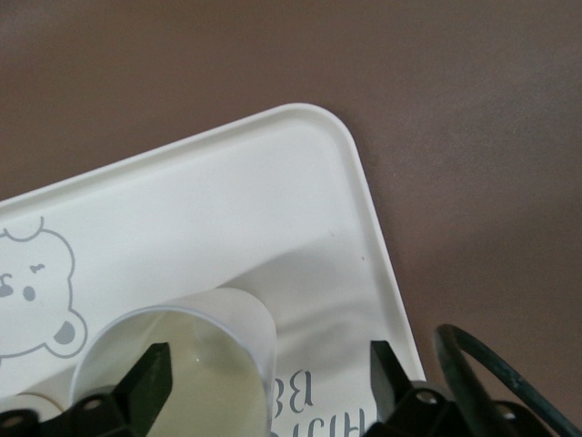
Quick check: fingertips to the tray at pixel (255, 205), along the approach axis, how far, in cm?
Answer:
It's 5.1 centimetres.
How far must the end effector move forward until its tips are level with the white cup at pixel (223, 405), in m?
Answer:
Approx. 0.016 metres.
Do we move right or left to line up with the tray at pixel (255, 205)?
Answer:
The answer is left.
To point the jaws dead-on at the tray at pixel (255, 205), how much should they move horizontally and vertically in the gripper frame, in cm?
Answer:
Move 1.0 centimetres left and 6.3 centimetres up.
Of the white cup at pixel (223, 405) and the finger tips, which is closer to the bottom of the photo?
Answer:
The white cup at pixel (223, 405) is nearer the bottom of the photo than the finger tips.
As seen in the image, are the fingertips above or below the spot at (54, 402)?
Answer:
The fingertips appear above the spot at (54, 402) in the image.
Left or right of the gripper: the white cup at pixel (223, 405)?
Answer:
Left for the white cup at pixel (223, 405).
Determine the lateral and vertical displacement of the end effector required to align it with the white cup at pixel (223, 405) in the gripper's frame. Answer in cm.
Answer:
Move 2.6 centimetres left and 4.0 centimetres down.
